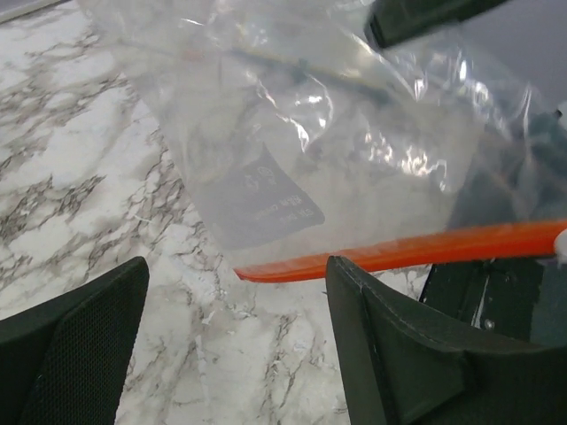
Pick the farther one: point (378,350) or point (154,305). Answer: point (154,305)
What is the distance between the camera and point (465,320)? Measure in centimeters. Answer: 44.3 cm
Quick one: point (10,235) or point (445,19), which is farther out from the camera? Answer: point (10,235)
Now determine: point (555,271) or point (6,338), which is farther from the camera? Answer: point (555,271)
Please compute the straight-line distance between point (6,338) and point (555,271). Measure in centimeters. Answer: 61.1 cm
